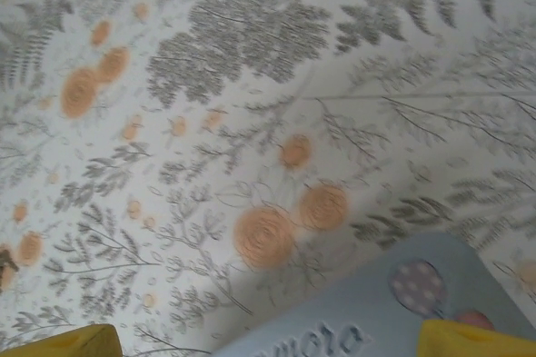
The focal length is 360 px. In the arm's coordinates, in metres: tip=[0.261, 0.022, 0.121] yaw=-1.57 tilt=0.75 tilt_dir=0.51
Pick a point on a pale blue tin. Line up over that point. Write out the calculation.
Pale blue tin: pixel (334, 343)
Going straight down, the gripper lands at: (308, 321)
Gap right in the image ≈ 0.009 m
Gap up in the image ≈ -0.007 m
Image right, in the arm's axes = (cos(yaw), sin(yaw)) = (cos(-1.57), sin(-1.57)) = (0.001, -1.000)
Image up, in the arm's axes = (-sin(yaw), cos(yaw)) = (1.000, 0.001)
Move = gap right · image right + gap up · image up = 0.009 · (0.001, -1.000) + (-0.007) · (1.000, 0.001) = (-0.007, -0.009) m
New position = tip + move = (0.261, 0.022) + (-0.007, -0.009) = (0.254, 0.013) m
Length of the move = √((-0.007)² + (-0.009)²) = 0.011 m
Lined up before the move (within 0.02 m)? 0.011 < 0.02, so yes
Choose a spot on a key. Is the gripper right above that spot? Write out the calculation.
Key: pixel (1, 267)
Going straight down, the gripper lands at: (308, 321)
Gap right in the image ≈ -0.309 m
Gap up in the image ≈ 0.026 m
Image right, in the arm's axes = (cos(yaw), sin(yaw)) = (cos(-1.57), sin(-1.57)) = (0.001, -1.000)
Image up, in the arm's axes = (-sin(yaw), cos(yaw)) = (1.000, 0.001)
Move = gap right · image right + gap up · image up = -0.309 · (0.001, -1.000) + 0.026 · (1.000, 0.001) = (0.026, 0.309) m
New position = tip + move = (0.261, 0.022) + (0.026, 0.309) = (0.287, 0.331) m
Length of the move = √(0.026² + 0.309²) = 0.310 m
Lined up (within 0.02 m)? 0.310 ≥ 0.02, so no
